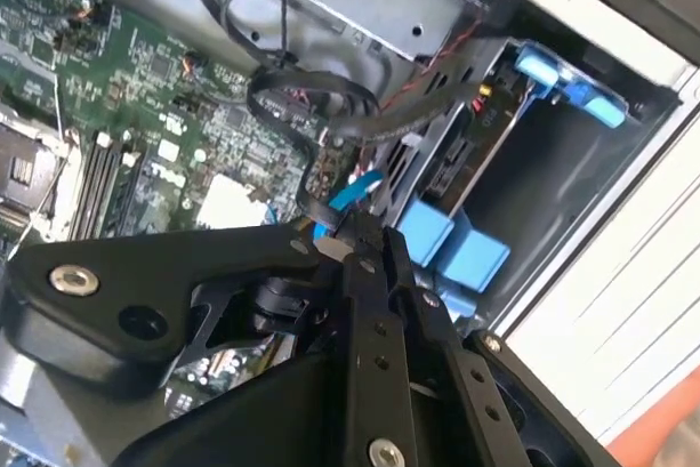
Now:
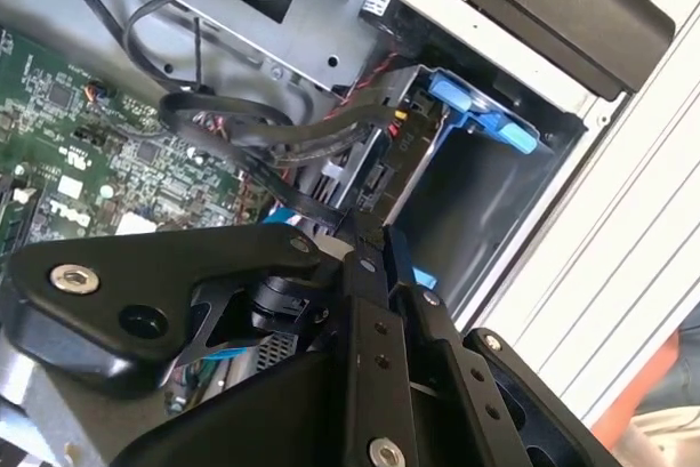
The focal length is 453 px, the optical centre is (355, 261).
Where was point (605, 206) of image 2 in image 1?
[698, 173]
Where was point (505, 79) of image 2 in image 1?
[596, 53]
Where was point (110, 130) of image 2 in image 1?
[203, 98]
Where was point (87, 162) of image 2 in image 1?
[183, 128]
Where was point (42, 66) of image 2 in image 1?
[145, 39]
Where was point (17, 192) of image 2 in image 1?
[126, 156]
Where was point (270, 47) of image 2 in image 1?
[355, 18]
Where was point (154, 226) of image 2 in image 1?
[241, 188]
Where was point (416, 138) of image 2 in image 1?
[499, 113]
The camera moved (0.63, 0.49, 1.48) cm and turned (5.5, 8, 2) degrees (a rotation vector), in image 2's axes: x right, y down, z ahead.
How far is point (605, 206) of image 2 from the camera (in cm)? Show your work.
Match in image 1: (698, 173)
Lens distortion: small
Without the rotation = (698, 173) rotated by (-5.5, -8, -2) degrees = (601, 213)
Disparity in y = 213 − 206 = 7 px, too small to triangulate
Depth by eye ≈ 36.9 cm
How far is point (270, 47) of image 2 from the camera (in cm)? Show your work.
Match in image 1: (355, 18)
Lens distortion: small
Without the rotation = (355, 18) rotated by (-5.5, -8, -2) degrees = (285, 70)
Disparity in y = 70 − 47 = 23 px
Pixels from centre = 70 − 261 = -191 px
Depth = (focal length × move down − pixels from centre × move ahead) / disparity = (453 × 0.49 − (-191) × 1.48) / 23 = (221.97 − (-282.68)) / 23 = 504.65 / 23 = 21.9 cm
